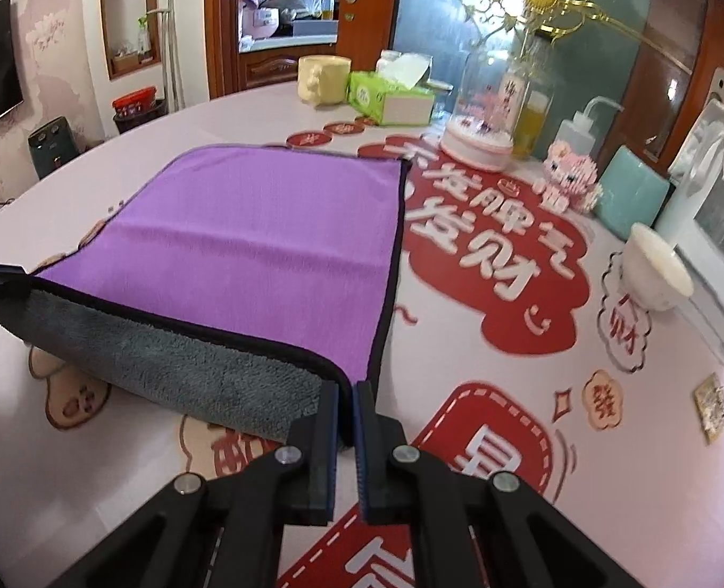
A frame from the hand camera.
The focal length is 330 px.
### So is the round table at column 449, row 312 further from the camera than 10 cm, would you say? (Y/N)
Y

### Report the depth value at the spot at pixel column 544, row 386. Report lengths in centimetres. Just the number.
20.8

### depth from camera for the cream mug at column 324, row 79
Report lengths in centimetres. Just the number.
45.4

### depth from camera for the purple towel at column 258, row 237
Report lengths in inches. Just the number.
10.2

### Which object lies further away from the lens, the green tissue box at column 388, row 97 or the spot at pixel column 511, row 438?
green tissue box at column 388, row 97

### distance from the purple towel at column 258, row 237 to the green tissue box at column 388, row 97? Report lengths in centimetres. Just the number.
32.7

